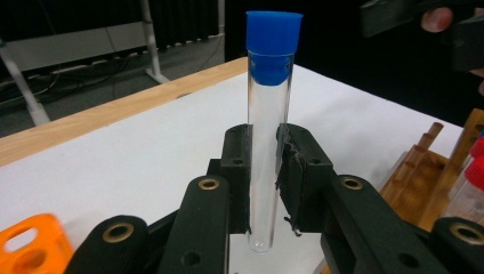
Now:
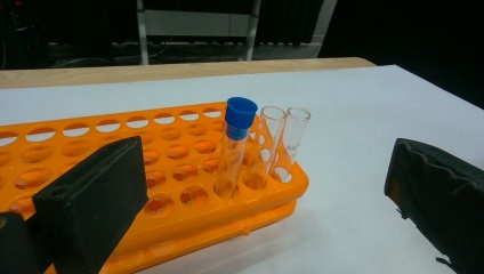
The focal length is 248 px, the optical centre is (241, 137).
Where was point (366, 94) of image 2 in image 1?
[248, 108]
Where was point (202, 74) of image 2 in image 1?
[46, 142]
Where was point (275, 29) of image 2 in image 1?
[178, 28]
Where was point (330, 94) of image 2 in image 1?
[205, 123]
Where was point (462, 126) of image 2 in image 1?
[344, 117]
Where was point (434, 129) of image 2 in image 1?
[317, 133]
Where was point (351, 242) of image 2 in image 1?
out of view
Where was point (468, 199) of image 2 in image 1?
on the gripper
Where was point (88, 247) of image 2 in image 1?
on the gripper
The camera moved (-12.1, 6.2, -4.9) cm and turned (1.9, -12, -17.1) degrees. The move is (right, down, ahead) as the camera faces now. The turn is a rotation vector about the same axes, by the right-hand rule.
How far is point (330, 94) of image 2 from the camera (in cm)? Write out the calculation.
Same point in image 1: (205, 123)
Lens distortion: small
With the camera's turn undone = (205, 123) rotated by (-1.9, 12, 17.1) degrees = (261, 129)
Shift in x = 261 − 330 = -69 px
Pixels from centre = 261 − 241 = 20 px
Depth = (focal length × move right − pixels from centre × move ahead) / shift = (248 × (-12.1) − 20 × (-4.9)) / (-69) = (-3000.8 − (-98)) / (-69) = -2902.8 / (-69) = 42.1 cm
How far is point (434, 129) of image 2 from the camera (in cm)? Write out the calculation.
Same point in image 1: (317, 133)
Lens distortion: small
With the camera's turn undone = (317, 133) rotated by (-1.9, 12, 17.1) degrees = (374, 174)
Shift in x = 374 − 434 = -60 px
Pixels from centre = 374 − 241 = 133 px
Depth = (focal length × move right − pixels from centre × move ahead) / shift = (248 × (-12.1) − 133 × (-4.9)) / (-60) = (-3000.8 − (-651.7)) / (-60) = -2349.1 / (-60) = 39.2 cm
